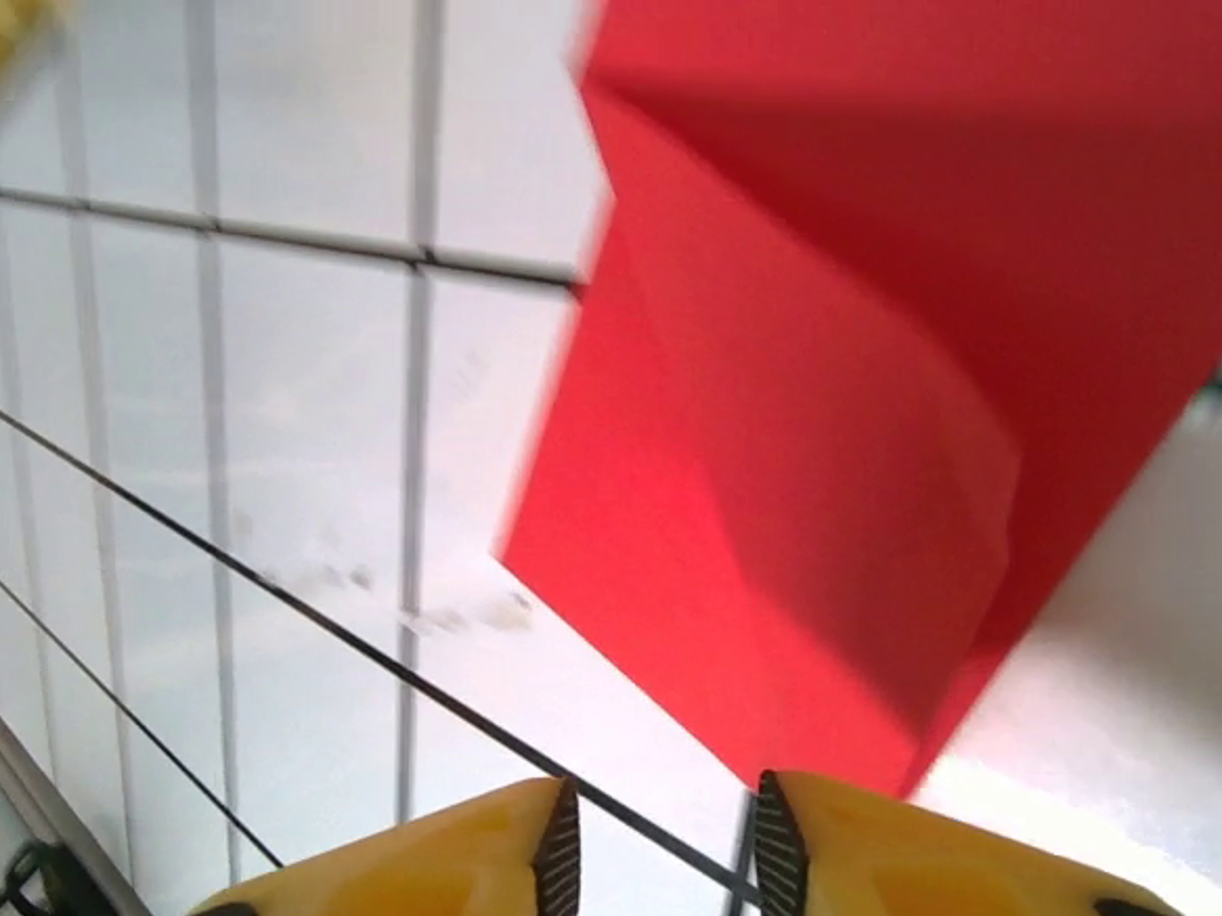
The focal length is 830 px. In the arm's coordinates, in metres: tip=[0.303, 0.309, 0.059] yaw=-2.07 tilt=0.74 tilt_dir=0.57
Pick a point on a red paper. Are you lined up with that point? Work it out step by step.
Red paper: at (933, 252)
Going straight down, the gripper lands at: (855, 698)
Error right in the image ≈ 0.012 m
Error up in the image ≈ 0.065 m
Image right, in the arm's axes = (cos(yaw), sin(yaw)) = (cos(-2.07), sin(-2.07)) = (-0.479, -0.878)
Image up, in the arm's axes = (-sin(yaw), cos(yaw)) = (0.878, -0.479)
Move = error right × image right + error up × image up = 0.012 × (-0.479, -0.878) + 0.065 × (0.878, -0.479) = (0.051, -0.042) m
Target = tip + move = (0.303, 0.309) + (0.051, -0.042) = (0.354, 0.267) m
Distance to move = √(0.051² + (-0.042)²) = 0.066 m
Lined up (within 0.02 m)? 0.066 ≥ 0.02, so no
